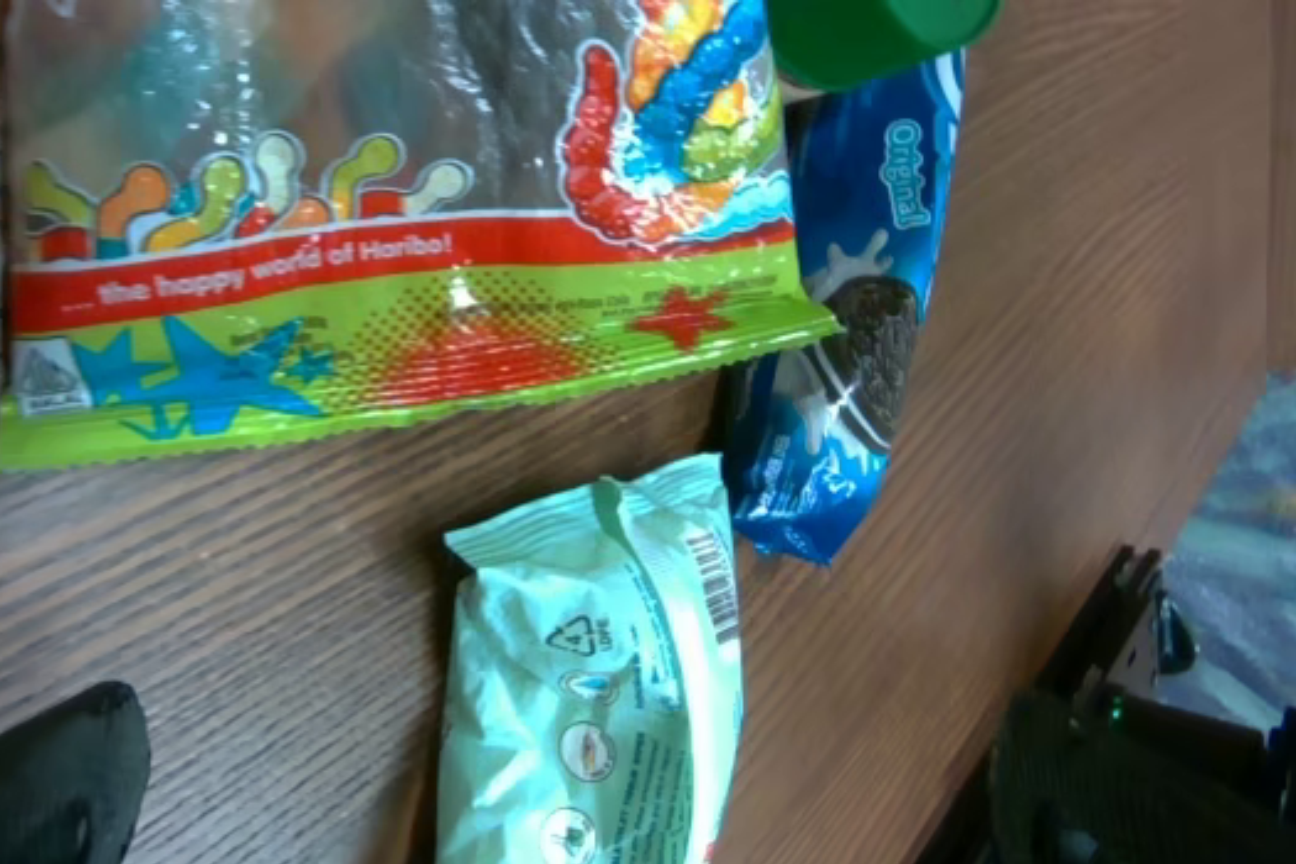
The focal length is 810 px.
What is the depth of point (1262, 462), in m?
0.792
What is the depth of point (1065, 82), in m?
0.375
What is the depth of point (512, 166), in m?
0.126
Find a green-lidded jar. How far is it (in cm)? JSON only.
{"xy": [847, 40], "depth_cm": 12.5}
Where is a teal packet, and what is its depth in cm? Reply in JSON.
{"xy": [591, 729], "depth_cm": 16.8}
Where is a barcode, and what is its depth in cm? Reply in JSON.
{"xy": [707, 546], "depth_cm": 18.2}
